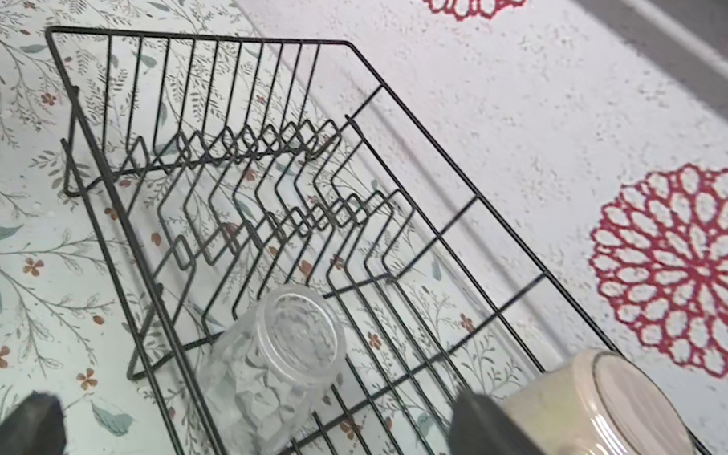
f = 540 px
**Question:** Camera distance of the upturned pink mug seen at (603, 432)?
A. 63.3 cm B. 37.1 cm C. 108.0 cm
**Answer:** B.

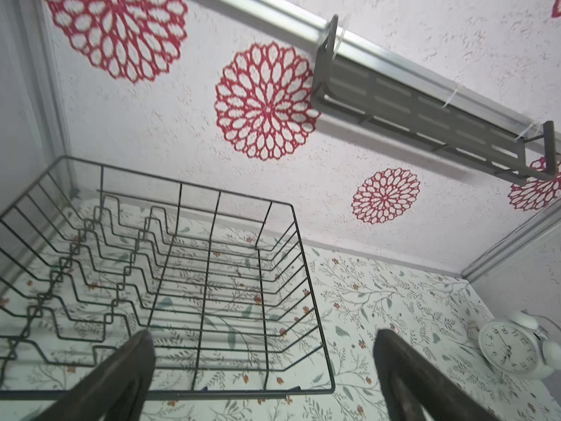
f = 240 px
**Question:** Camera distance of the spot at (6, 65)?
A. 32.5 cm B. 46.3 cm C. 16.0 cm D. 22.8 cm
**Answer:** A.

